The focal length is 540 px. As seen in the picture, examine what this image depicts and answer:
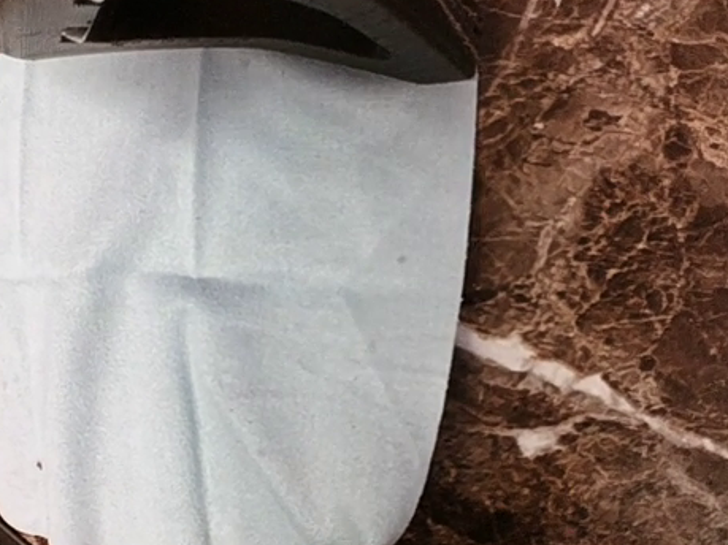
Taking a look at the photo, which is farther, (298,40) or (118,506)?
(118,506)

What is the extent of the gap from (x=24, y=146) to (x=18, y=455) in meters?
0.08

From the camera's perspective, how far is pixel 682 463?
0.311ft

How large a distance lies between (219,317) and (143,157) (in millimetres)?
39

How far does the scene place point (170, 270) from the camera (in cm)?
11.1

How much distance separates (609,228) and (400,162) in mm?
42

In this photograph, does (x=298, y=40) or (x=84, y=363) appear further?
(x=84, y=363)

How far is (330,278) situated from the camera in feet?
0.35

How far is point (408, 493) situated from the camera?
0.343 feet

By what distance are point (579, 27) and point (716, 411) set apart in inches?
3.24

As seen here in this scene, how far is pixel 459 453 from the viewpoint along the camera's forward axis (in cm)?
10.3

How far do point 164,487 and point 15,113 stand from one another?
0.10 metres

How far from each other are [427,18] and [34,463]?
0.14m

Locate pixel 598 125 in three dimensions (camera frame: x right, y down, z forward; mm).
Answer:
(45, -29, 95)

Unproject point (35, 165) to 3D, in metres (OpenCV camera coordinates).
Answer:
(-0.081, -0.027, 0.116)

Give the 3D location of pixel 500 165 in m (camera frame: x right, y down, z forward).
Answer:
(0.026, -0.020, 0.099)

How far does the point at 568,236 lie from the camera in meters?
0.10

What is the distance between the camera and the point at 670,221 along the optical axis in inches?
3.69

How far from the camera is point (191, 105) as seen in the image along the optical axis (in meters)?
0.11

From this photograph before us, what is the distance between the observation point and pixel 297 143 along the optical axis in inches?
4.14

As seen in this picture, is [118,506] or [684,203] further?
[118,506]
